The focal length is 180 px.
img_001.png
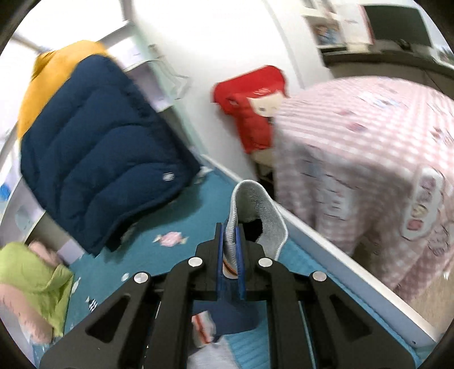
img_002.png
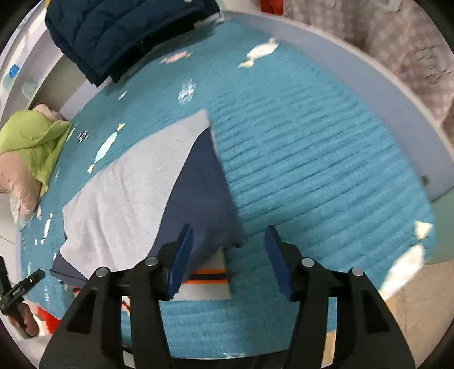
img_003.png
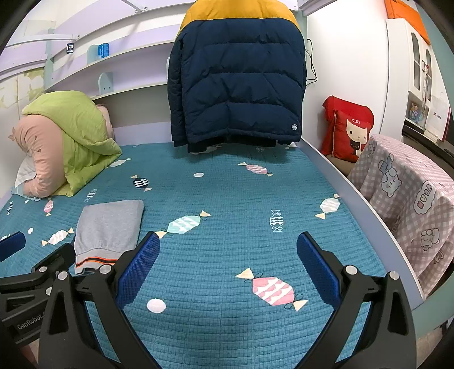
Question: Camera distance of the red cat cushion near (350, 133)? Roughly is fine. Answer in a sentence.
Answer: Measured from the camera, the red cat cushion near (350, 133) is 35 inches away.

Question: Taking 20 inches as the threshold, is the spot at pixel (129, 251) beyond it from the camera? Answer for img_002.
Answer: no

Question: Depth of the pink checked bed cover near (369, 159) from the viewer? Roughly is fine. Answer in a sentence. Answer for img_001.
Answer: The camera depth at the pink checked bed cover near (369, 159) is 6 inches.

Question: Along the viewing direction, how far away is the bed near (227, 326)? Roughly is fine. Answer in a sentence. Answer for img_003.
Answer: The distance from the camera to the bed near (227, 326) is 10 inches.

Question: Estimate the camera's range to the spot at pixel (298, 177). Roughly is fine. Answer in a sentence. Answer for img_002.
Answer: The camera sees the spot at pixel (298, 177) at a depth of 8 inches.

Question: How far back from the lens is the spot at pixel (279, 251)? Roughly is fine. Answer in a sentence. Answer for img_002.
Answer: The estimated depth of the spot at pixel (279, 251) from the camera is 3 inches.

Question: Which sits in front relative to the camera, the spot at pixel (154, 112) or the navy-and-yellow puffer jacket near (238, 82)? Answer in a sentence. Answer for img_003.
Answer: Looking at the spot at pixel (154, 112) and the navy-and-yellow puffer jacket near (238, 82), what sits nearer the lens is the navy-and-yellow puffer jacket near (238, 82).

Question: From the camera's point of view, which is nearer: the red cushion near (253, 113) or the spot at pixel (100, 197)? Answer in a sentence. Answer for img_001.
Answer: Out of the red cushion near (253, 113) and the spot at pixel (100, 197), closest to the camera is the spot at pixel (100, 197).

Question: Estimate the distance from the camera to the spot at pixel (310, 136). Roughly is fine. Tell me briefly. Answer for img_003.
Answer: The depth of the spot at pixel (310, 136) is 44 inches.

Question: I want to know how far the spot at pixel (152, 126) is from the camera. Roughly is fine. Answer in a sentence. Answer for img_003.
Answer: Seen from the camera, the spot at pixel (152, 126) lies at a depth of 40 inches.

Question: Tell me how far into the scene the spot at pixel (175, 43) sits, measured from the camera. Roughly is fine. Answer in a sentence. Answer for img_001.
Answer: Looking through the camera, the spot at pixel (175, 43) is about 26 inches away.

